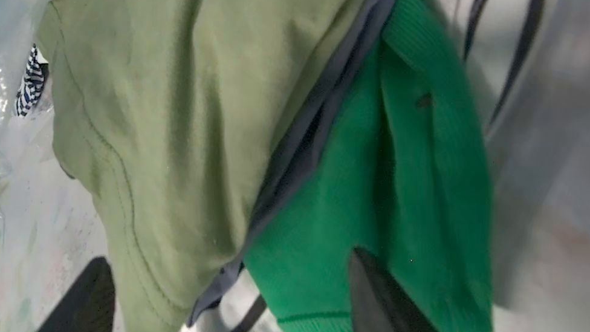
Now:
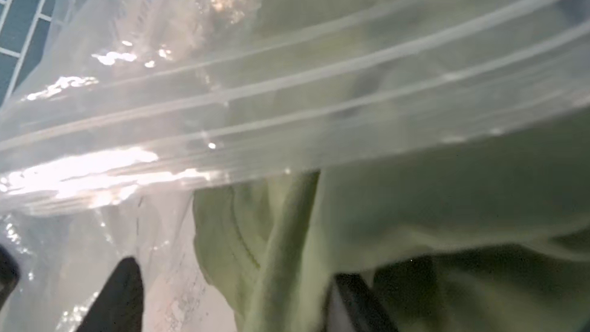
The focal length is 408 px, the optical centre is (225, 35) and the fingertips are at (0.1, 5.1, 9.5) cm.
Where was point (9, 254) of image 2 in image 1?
out of view
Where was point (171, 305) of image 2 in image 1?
[61, 260]
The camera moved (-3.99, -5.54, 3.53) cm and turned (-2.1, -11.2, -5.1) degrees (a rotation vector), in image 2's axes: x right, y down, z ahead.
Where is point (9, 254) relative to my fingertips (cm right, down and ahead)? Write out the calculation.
Same point in image 1: out of view, so can't triangulate
Estimated depth ≈ 14.5 cm
Right of the camera ≈ -7.7 cm
Down from the camera ≈ 7.3 cm
Offset = (right, down, depth) − fingertips = (-7.7, 7.3, 14.5) − (0.1, 5.1, 9.5) = (-7.8, 2.2, 5.0) cm
Between the fingers? no
